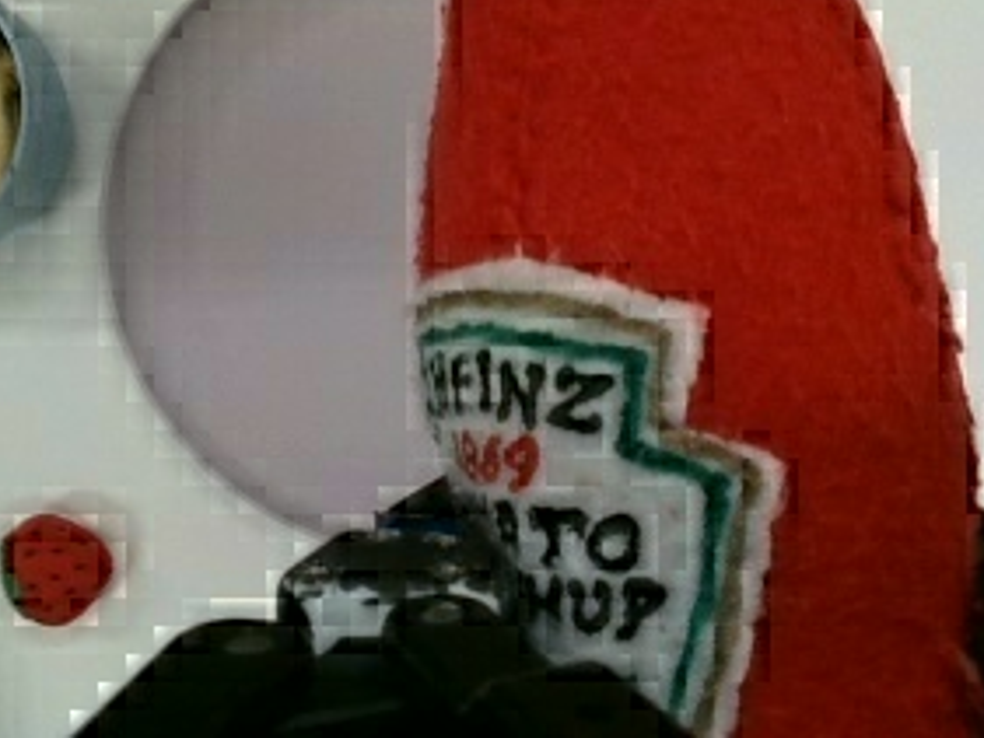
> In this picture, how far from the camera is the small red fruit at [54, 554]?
16.9 inches
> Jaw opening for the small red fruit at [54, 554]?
1.6 inches
